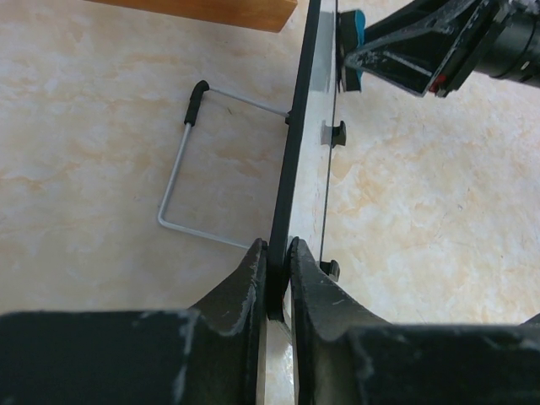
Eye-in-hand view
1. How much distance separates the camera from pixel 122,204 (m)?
Roughly 0.292 m
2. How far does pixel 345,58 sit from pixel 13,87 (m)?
Roughly 0.275 m
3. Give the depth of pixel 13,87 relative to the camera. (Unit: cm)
Roughly 28.8 cm
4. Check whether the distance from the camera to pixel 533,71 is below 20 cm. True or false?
False
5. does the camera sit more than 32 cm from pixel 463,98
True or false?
True
